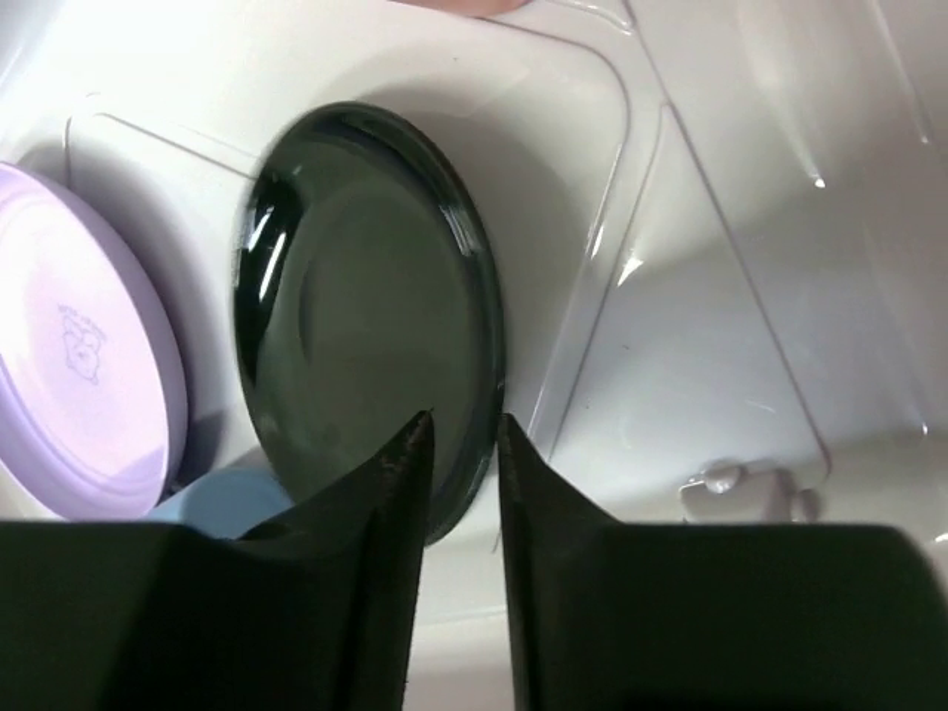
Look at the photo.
Pick left or right: where is the gripper relative to the black plate at x=371, y=317 in the picture?
A) left
B) right
Answer:
B)
Is the blue cup left or right of the fingertips from this viewpoint?
A) left
B) right
Answer:
A)
As the frame is displayed, does the black plate at x=371, y=317 sit down or up from the blue cup?
A) up
B) down
Answer:
A)
